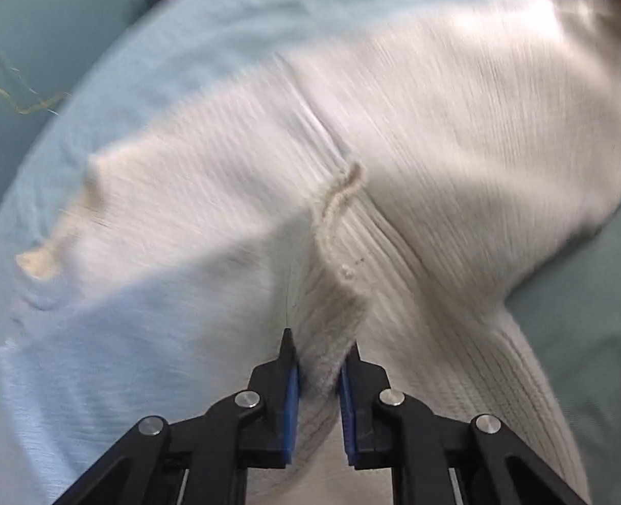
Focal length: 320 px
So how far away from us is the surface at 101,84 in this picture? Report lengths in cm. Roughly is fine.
~31 cm

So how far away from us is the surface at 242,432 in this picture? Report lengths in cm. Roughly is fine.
~7 cm

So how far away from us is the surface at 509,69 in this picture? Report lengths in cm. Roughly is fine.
~17 cm

